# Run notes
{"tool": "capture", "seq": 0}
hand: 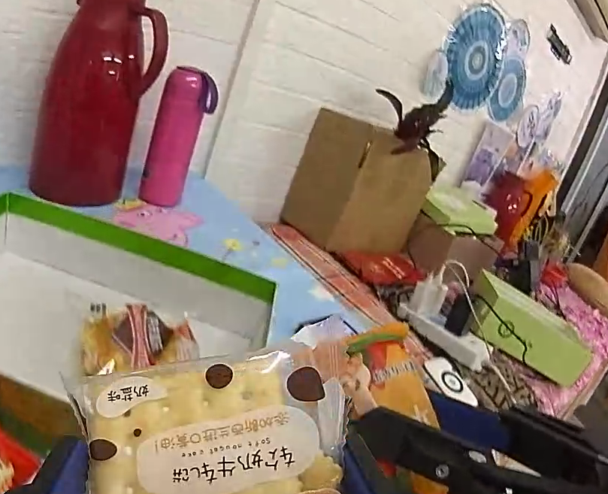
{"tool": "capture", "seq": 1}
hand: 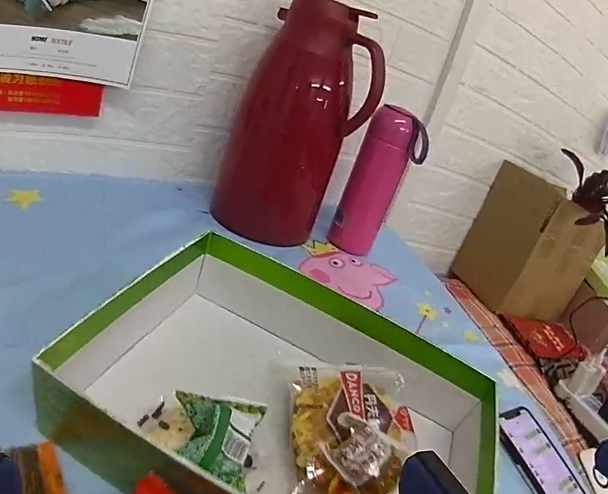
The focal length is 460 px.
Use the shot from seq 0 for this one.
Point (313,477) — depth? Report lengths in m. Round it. ~0.10 m
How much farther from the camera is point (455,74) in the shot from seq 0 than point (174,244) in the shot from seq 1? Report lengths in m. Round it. 0.64 m
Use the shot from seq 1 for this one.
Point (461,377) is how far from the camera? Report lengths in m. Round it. ~0.39 m
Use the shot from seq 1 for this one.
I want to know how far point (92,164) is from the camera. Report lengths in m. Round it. ~0.60 m
